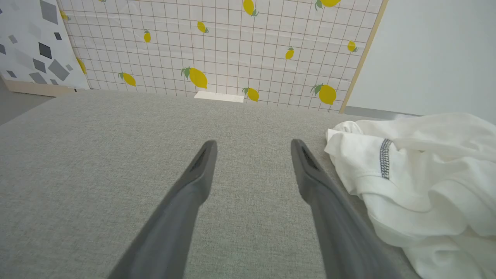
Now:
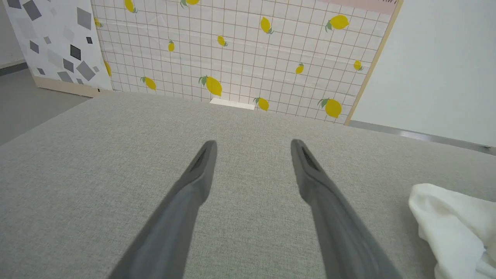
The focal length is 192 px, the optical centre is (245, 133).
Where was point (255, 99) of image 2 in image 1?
[243, 89]
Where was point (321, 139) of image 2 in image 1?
[316, 132]
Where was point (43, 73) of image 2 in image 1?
[14, 75]
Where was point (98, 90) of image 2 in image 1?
[75, 90]
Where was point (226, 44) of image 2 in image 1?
[207, 30]
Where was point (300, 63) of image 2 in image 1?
[290, 47]
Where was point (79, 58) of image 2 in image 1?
[49, 56]
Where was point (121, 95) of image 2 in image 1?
[80, 95]
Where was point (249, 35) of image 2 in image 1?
[232, 19]
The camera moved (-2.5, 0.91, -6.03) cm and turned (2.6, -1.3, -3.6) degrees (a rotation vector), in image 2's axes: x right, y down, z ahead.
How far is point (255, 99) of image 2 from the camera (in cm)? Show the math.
In image 1: (243, 89)
Lens distortion: small
Without the rotation = (243, 89) rotated by (-2.6, 1.3, 3.6) degrees = (250, 98)
Shift in x = 250 − 255 = -5 px, too small to triangulate
Estimated depth ≈ 96.8 cm
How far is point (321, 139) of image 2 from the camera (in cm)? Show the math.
In image 1: (316, 132)
Lens distortion: small
Without the rotation = (316, 132) rotated by (-2.6, 1.3, 3.6) degrees = (321, 145)
Shift in y = 145 − 139 = 6 px, too small to triangulate
Estimated depth ≈ 37.0 cm
